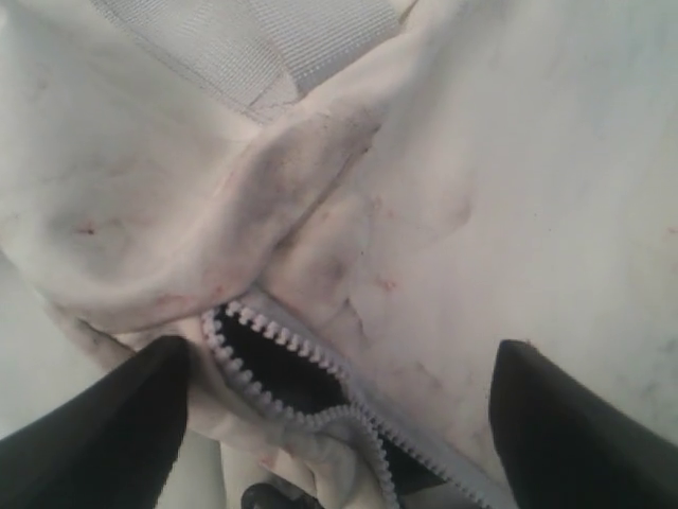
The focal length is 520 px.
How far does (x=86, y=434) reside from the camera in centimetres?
7.5

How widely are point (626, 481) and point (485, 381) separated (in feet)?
0.38

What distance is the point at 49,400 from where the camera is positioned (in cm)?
17.8

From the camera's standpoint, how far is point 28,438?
0.07 m

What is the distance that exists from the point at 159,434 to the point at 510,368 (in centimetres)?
7.1

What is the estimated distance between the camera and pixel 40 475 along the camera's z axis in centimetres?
6.4

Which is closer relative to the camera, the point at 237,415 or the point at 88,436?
the point at 88,436

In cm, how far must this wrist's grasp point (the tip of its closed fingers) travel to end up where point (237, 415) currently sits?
2.6

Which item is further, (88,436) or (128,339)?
(128,339)

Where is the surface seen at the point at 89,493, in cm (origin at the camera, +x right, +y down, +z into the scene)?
(-3.4, 3.6, 7.3)

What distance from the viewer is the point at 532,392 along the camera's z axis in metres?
0.10

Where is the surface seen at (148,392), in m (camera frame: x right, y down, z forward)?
(-0.034, 0.029, 0.094)

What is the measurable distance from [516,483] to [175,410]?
0.07 meters

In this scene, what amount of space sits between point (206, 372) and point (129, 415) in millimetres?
32

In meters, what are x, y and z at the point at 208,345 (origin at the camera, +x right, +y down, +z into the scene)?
(-0.029, 0.026, 0.118)

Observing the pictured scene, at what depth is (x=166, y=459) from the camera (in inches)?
4.13

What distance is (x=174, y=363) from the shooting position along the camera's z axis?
104 millimetres

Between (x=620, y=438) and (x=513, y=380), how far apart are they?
28 mm

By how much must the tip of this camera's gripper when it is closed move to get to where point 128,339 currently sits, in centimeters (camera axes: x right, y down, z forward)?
(-4.9, -0.7, 0.0)

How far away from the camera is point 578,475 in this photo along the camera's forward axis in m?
0.08

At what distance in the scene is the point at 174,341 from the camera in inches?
4.24

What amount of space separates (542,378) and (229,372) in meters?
0.07
